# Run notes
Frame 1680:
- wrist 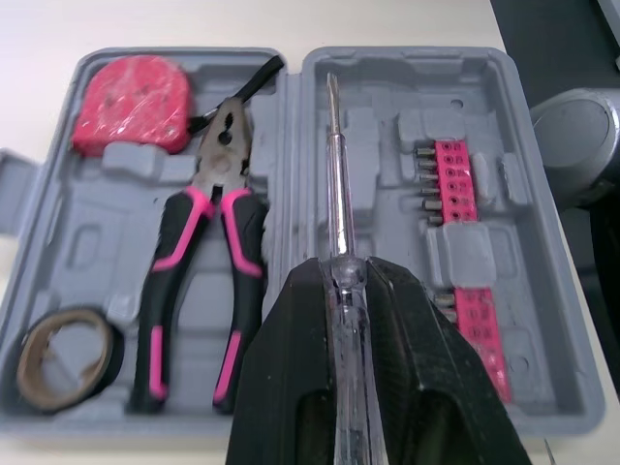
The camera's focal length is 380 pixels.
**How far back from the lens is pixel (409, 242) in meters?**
0.182 meters

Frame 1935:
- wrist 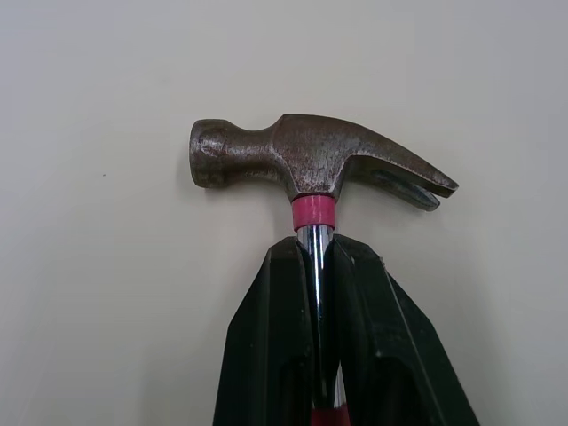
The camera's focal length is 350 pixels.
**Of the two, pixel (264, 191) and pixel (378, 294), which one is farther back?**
Pixel (264, 191)

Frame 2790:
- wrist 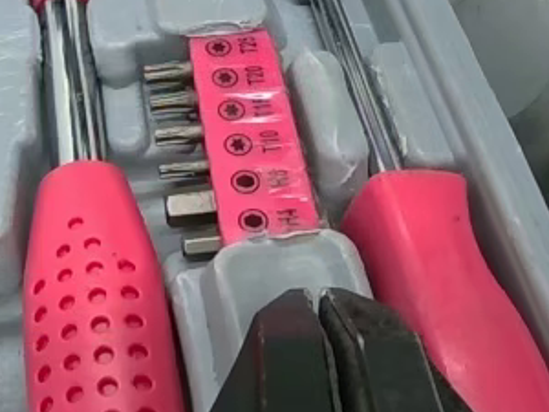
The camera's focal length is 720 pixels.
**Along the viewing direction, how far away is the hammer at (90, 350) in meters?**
0.097 meters

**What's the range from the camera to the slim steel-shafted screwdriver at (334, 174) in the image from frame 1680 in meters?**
0.112 meters

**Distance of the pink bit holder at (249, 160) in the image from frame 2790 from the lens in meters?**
0.120 meters

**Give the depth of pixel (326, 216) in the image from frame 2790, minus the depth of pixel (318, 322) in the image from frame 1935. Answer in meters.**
0.040 meters

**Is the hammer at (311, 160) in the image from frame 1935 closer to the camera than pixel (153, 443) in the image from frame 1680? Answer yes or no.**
Yes

